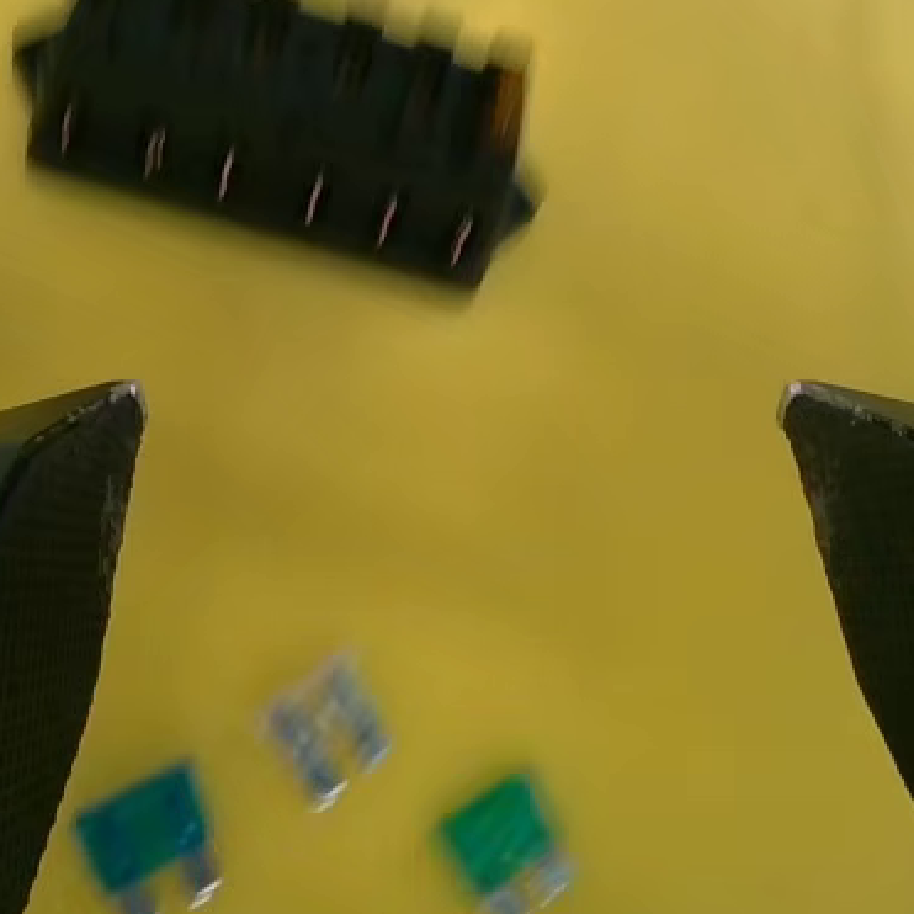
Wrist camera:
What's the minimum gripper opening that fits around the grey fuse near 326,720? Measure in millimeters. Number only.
16
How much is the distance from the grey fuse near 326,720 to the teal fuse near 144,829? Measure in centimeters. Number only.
3.1
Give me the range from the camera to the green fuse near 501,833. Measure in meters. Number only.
0.150
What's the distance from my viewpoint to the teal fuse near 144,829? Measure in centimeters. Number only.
13.9
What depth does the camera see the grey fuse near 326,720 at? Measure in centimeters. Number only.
15.2
